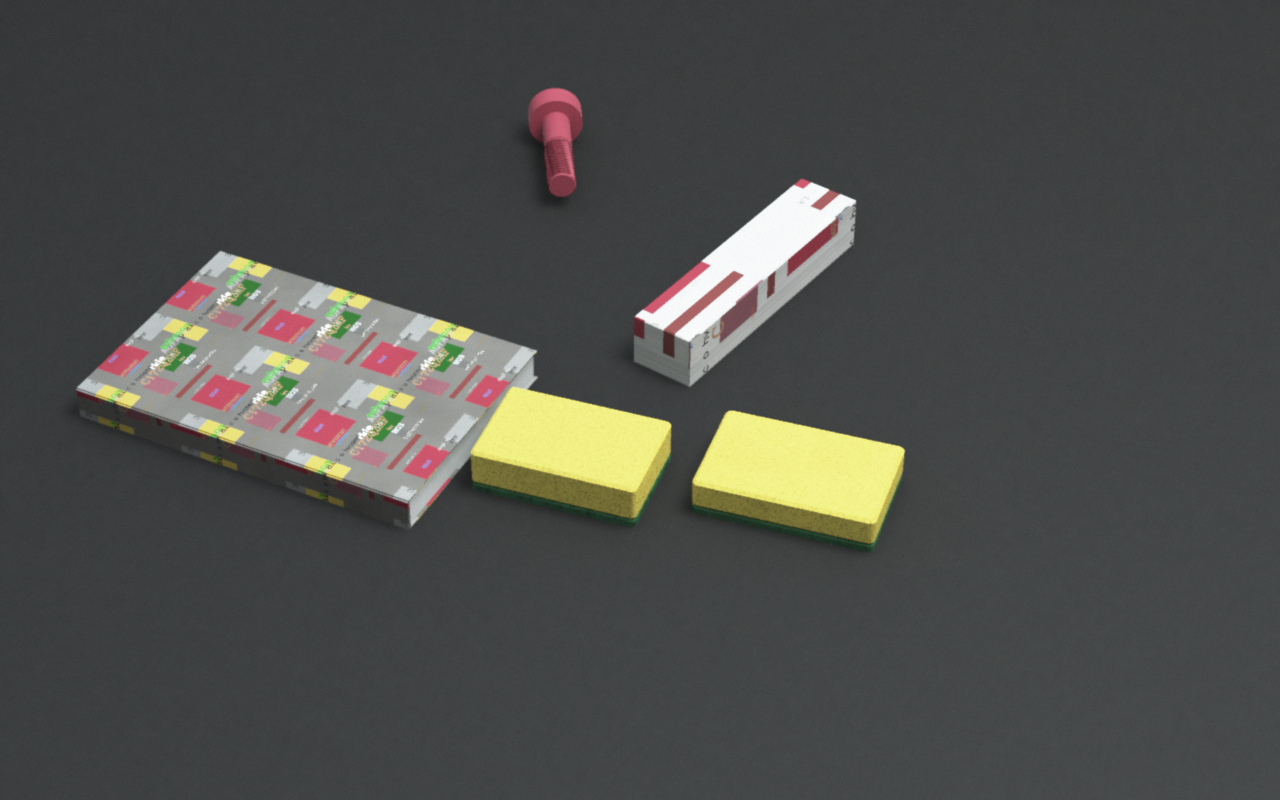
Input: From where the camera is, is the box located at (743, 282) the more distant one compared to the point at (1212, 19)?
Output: No.
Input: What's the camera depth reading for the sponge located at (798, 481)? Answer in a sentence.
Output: It's about 1.6 m away.
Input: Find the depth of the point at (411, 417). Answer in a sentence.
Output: I'd estimate 1.7 m.
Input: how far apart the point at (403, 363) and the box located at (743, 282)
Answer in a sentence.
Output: They're about 0.2 m apart.
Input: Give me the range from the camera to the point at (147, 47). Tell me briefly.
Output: Approximately 2.1 m.
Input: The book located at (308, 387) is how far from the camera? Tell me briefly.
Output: About 1.7 m from the camera.
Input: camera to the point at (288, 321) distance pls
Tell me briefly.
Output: Maybe 1.8 m.
